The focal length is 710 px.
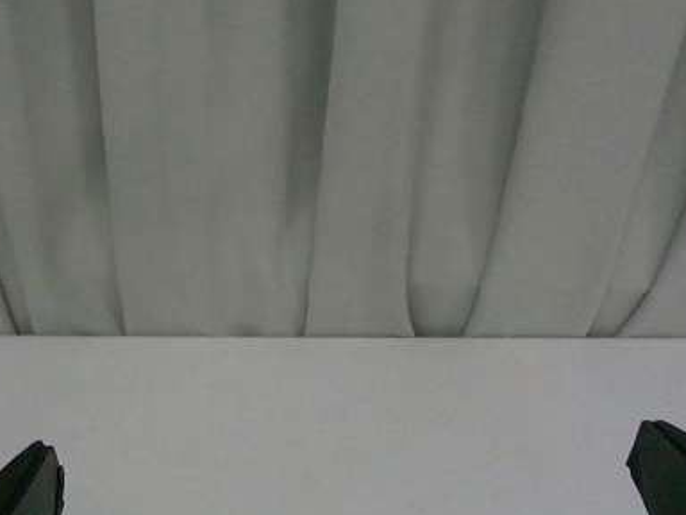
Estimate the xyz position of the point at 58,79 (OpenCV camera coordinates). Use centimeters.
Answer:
(-18.5, -11.6, 44.8)

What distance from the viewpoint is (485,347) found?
591 millimetres

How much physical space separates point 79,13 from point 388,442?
34.2cm

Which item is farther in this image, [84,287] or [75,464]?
[84,287]

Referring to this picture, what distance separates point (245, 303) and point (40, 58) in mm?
232

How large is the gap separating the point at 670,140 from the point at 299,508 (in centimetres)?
35.5

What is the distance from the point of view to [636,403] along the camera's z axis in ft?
1.783

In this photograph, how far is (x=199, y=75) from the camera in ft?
1.445

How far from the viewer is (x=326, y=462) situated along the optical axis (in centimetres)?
46.2

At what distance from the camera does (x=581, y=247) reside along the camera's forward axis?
0.542m

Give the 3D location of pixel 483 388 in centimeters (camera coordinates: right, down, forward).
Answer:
(10.3, 9.9, 54.4)

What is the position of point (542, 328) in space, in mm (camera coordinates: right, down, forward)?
(159, 57, 593)

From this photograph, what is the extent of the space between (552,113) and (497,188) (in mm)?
70

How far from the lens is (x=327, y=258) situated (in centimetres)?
53.4

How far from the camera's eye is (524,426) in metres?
0.511

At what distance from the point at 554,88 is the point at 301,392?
0.268 m

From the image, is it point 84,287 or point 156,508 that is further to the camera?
point 84,287

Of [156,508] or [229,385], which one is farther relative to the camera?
[229,385]

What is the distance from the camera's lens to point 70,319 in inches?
21.78

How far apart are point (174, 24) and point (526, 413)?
35.6 cm

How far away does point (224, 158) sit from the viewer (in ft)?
1.576
